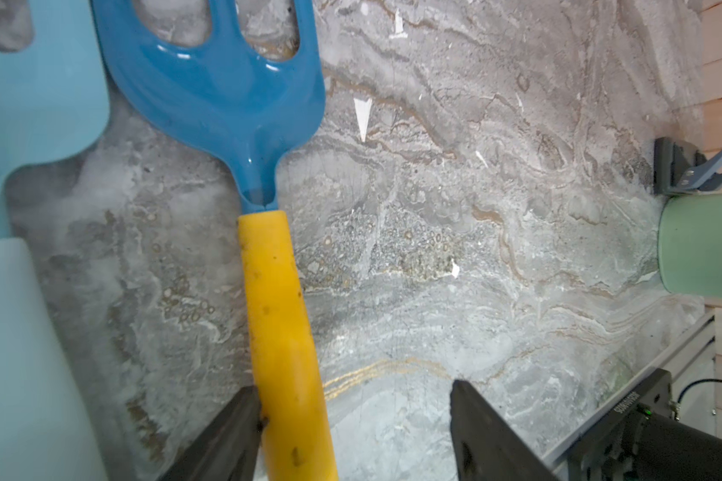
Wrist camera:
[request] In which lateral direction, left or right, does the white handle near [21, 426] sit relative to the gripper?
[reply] Confirmed: left.
